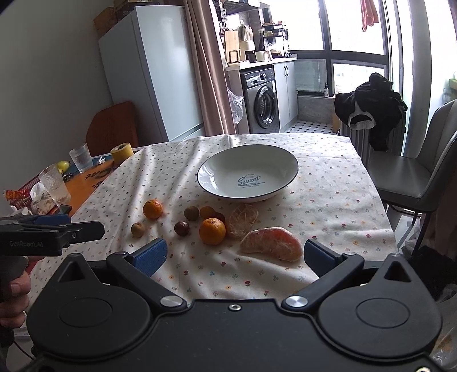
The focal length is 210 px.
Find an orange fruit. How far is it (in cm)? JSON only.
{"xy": [211, 231], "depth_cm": 29.6}
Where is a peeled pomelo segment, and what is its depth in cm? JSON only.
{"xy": [275, 242], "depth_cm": 27.8}
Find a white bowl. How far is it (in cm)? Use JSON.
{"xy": [250, 173], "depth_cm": 44.3}
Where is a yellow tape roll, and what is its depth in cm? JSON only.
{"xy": [121, 152], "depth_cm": 63.1}
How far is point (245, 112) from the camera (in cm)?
167.8
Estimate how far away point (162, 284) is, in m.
0.26
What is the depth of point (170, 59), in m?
1.00
